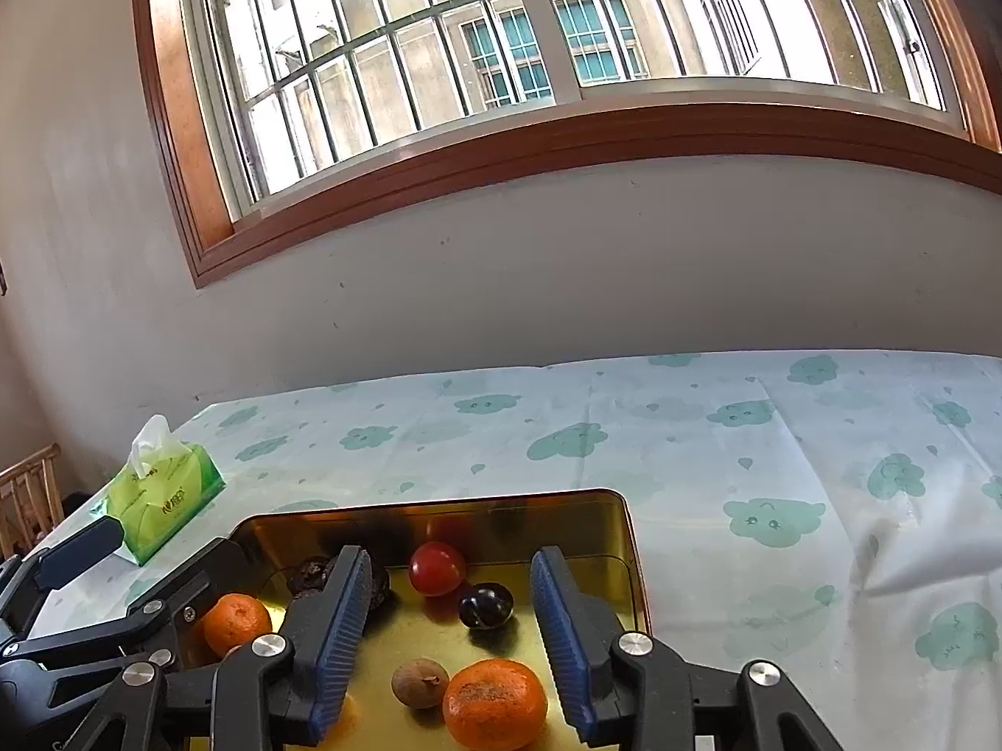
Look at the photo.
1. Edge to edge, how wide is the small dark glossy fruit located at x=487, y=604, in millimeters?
It's about 27 mm across.
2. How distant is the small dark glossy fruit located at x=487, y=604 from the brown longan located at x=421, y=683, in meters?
Estimated: 0.052 m.
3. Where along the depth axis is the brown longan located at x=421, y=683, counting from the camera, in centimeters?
That's 17.8 cm.
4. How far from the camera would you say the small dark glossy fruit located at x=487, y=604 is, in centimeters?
I'd estimate 21.1 cm.
